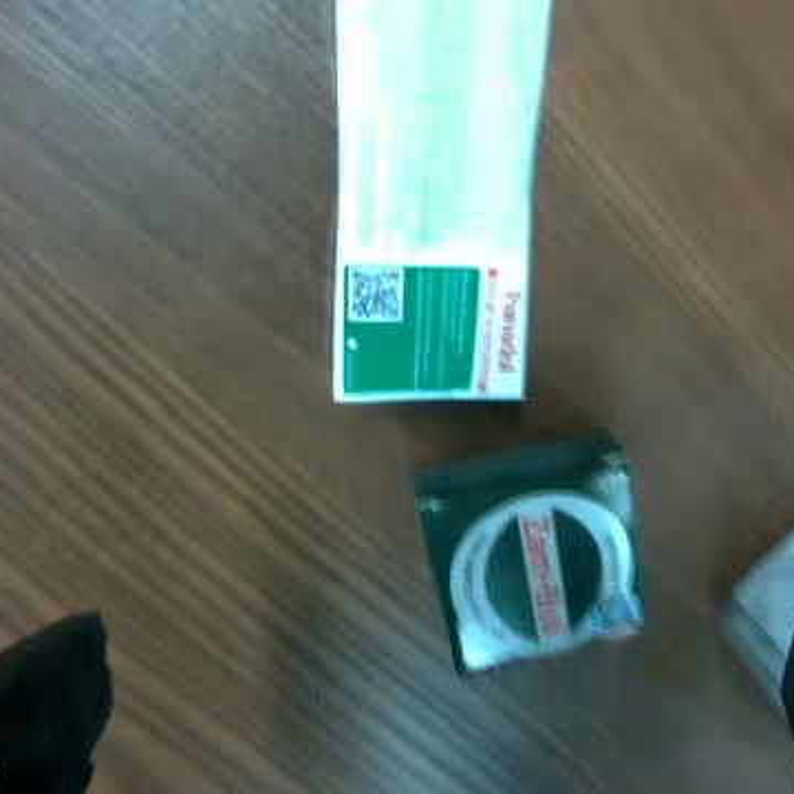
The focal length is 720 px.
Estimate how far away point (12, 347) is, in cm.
19.7
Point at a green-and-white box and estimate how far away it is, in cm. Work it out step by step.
Position in the image: (442, 58)
Edges: (340, 199), (529, 201)
Apparent size = sqrt((529 - 340)^2 + (201 - 199)^2) = 189 px
Real size ≈ 4.6 cm
Distance from the camera = focal length * real size / apparent size = 720 * 4.6 / 189 = 17.5 cm
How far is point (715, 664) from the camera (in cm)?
26.3
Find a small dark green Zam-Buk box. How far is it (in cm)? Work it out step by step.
Position in the image: (526, 510)
Edges: (516, 450), (557, 654)
Apparent size = sqrt((557 - 516)^2 + (654 - 450)^2) = 208 px
Real size ≈ 6.4 cm
Distance from the camera = focal length * real size / apparent size = 720 * 6.4 / 208 = 22.2 cm
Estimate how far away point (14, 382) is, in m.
0.20
